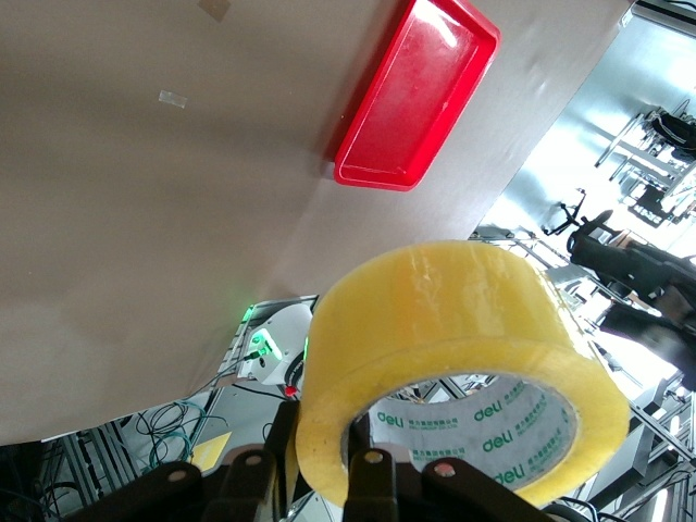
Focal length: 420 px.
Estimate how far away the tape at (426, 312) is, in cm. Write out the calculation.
True size ≈ 9.1 cm
Edges: (306, 373), (606, 373)
Apparent size = 606 − 306 = 300 px
Distance = focal length × true size ÷ apparent size = 420 × 9.1 ÷ 300 = 12.7 cm
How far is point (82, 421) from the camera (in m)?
0.76
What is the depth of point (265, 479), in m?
0.11
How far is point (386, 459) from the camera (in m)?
0.12
